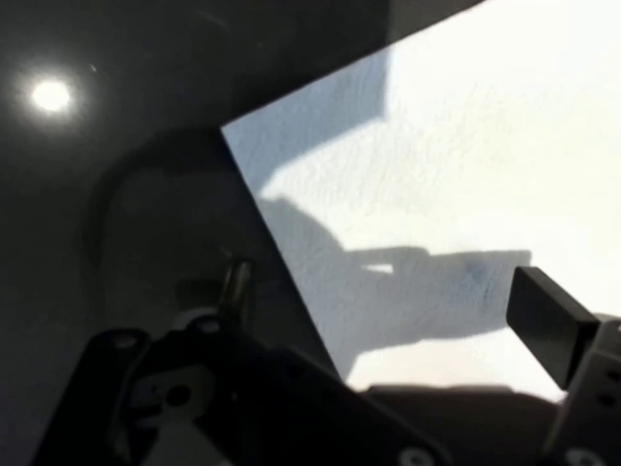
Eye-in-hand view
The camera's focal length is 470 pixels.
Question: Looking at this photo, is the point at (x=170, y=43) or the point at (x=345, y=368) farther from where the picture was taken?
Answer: The point at (x=345, y=368).

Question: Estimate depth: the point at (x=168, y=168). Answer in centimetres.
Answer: About 14.8 centimeters.

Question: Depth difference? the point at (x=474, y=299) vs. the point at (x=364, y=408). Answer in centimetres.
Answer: About 9.3 centimeters.

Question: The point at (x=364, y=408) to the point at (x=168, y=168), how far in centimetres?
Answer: About 9.9 centimeters.

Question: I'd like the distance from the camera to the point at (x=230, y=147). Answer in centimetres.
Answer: About 14.8 centimeters.

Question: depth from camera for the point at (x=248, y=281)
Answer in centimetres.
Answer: About 14.0 centimeters.

